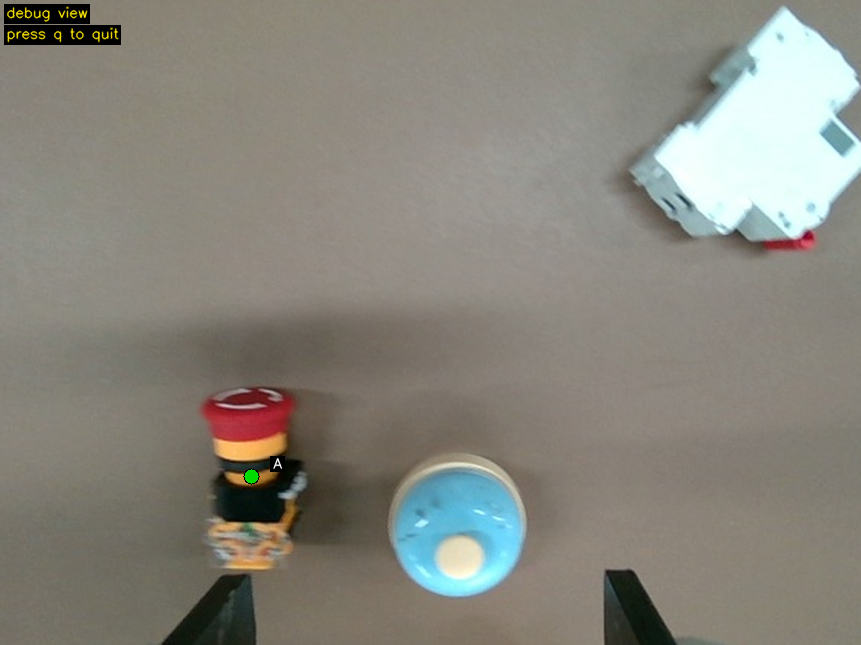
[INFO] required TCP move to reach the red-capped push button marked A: left: 0.082 m, up: 0.001 m and forward: 0.095 m
